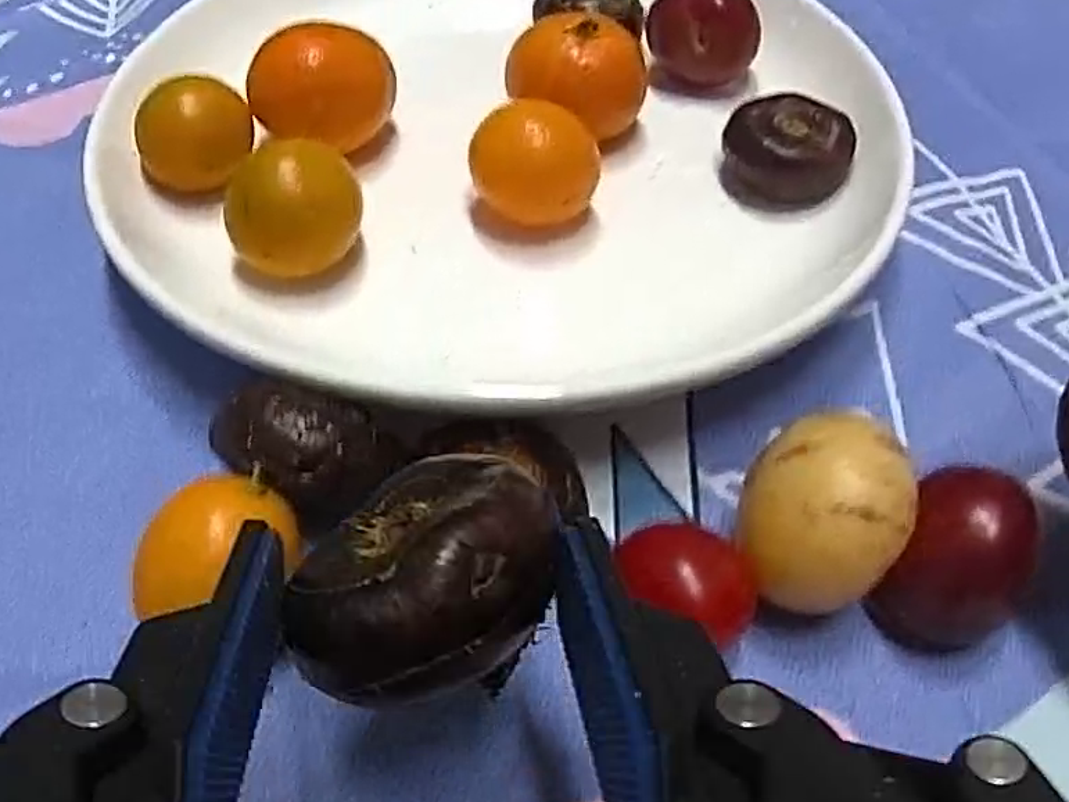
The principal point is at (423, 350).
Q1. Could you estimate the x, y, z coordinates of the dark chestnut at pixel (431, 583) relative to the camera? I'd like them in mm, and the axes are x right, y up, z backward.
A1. [2, -32, -107]

